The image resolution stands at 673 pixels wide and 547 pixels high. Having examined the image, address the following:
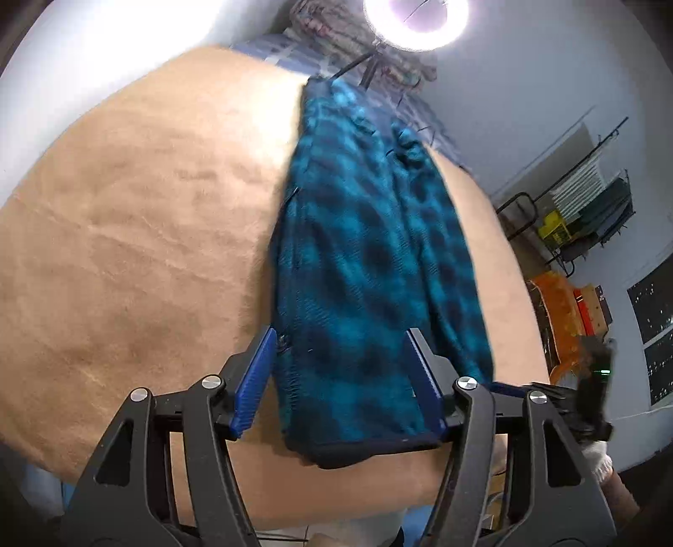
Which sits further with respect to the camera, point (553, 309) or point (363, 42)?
point (553, 309)

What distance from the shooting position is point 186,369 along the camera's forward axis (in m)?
0.15

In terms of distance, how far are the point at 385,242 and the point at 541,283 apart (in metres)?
1.90

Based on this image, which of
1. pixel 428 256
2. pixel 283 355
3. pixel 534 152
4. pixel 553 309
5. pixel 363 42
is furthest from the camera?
pixel 534 152

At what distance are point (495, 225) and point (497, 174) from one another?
1.74 metres

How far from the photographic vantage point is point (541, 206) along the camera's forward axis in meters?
1.75

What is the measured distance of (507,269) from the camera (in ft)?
1.70

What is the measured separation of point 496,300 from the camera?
1.317 feet

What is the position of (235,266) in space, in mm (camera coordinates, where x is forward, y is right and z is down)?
(207, -87, 1)

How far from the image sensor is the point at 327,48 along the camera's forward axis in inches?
32.37

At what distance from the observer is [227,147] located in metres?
0.25

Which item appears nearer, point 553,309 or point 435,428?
point 435,428

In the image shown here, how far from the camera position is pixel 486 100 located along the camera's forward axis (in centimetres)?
137.7

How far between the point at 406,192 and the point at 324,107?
186mm

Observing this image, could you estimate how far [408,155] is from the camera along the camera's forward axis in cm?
40.0

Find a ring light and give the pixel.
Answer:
[416,18]

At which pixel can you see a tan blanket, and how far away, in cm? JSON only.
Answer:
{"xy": [139, 235], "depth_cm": 17.1}

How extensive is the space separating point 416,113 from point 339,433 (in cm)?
113.4

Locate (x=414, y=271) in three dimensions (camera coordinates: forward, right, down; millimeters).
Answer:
(262, 77, 6)
